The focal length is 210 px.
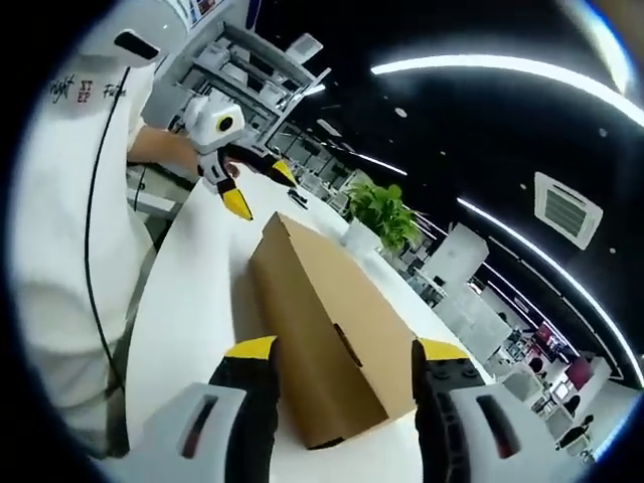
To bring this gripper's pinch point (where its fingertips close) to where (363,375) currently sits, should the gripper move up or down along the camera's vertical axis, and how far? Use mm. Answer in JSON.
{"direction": "down", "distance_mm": 27}

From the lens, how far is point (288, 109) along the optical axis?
1.917m

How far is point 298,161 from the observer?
5.131 meters

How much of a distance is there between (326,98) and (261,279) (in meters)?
5.015

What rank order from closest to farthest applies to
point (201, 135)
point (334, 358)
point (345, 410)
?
1. point (345, 410)
2. point (334, 358)
3. point (201, 135)

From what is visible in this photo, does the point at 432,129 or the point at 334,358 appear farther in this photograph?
the point at 432,129

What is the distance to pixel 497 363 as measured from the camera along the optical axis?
1.505 metres

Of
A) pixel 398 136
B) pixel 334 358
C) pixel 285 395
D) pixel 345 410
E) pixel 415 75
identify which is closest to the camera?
pixel 345 410

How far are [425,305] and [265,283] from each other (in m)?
0.988

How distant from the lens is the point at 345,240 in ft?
2.992

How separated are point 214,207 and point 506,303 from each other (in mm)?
6011

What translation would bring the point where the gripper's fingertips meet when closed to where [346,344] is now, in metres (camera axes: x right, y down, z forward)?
(-0.005, 0.014, 0.012)

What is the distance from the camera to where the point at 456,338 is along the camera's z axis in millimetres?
866

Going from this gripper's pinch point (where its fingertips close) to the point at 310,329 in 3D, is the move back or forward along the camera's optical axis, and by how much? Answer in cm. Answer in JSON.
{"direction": "forward", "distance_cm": 4.2}

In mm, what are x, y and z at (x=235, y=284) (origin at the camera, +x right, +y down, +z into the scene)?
(-135, 49, 257)

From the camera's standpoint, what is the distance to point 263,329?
22.4cm

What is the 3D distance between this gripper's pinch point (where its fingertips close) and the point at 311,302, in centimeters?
6.3

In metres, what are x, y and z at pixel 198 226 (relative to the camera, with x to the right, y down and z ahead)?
(-0.229, -0.034, 0.295)

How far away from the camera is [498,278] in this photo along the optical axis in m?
4.254

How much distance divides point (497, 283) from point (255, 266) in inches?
231.12

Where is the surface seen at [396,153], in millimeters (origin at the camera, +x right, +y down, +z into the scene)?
(1343, -2114, 4307)

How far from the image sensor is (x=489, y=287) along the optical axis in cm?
435.9

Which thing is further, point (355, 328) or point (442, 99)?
point (442, 99)

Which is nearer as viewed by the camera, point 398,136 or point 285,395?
point 285,395

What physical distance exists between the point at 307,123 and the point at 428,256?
457.0 centimetres

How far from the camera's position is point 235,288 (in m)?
0.251

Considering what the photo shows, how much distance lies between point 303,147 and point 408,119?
3027 millimetres
